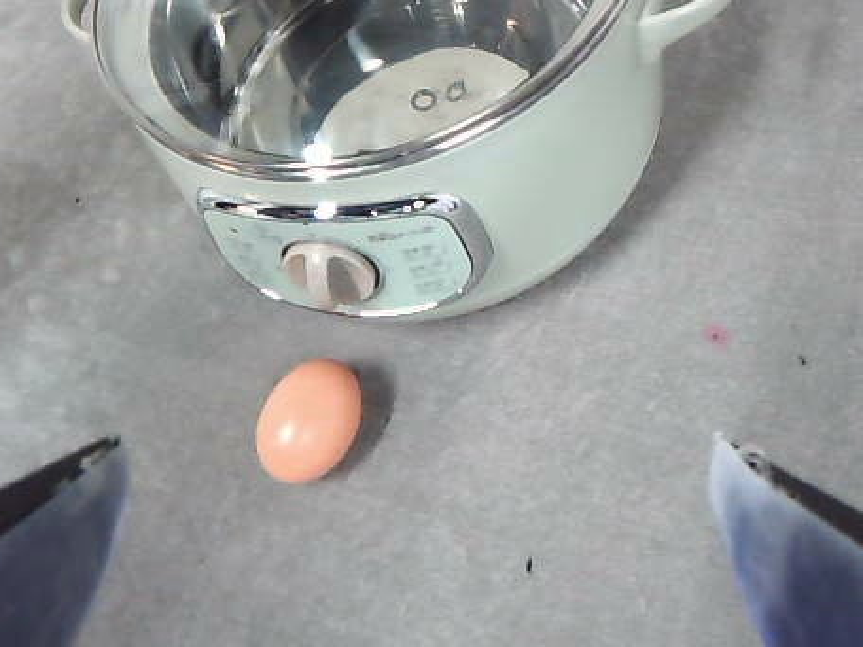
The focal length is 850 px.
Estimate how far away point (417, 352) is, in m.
0.415
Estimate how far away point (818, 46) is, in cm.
44.8
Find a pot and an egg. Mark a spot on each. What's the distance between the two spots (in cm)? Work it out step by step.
Pot: pixel (576, 207), depth ≈ 36.4 cm
Egg: pixel (307, 422), depth ≈ 37.1 cm
Gap in the image plane ≈ 14.9 cm
Depth gap = 37.1 - 36.4 = 0.7 cm
Total distance = sqrt(gap in the image plane^2 + depth gap^2) = sqrt(14.9^2 + 0.7^2) = 14.9 cm
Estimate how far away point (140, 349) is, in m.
0.452
